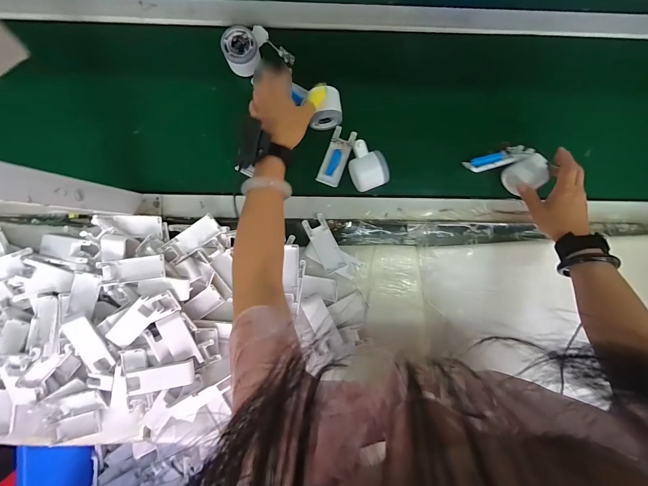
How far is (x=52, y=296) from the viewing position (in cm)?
49.3

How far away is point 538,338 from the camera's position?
56.4 cm

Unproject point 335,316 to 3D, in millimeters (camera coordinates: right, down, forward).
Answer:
(21, 132, 531)

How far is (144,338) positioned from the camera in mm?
479

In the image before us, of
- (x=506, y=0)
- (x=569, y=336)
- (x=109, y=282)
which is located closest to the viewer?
(x=109, y=282)

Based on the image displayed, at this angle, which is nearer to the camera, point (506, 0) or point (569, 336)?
point (569, 336)

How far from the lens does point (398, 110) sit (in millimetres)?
707

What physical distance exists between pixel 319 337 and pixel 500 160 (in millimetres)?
445

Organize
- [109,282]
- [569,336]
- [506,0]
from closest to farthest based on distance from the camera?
[109,282] → [569,336] → [506,0]

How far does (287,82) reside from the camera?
1.493 ft

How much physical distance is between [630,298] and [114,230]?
0.766 m

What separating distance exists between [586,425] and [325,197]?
44.4 cm

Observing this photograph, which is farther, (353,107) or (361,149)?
(353,107)

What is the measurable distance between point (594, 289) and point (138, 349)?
0.701 m

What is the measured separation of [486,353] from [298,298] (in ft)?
1.355

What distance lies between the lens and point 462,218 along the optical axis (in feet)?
1.799

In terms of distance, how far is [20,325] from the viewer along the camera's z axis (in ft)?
1.620

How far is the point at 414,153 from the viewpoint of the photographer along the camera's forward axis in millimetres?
710

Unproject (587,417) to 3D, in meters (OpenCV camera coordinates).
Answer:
(0.250, 0.166, 0.281)

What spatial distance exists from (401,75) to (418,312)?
525 millimetres

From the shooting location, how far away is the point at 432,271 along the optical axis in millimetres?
548

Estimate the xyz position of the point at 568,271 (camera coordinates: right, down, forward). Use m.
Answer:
(0.374, 0.044, 0.451)
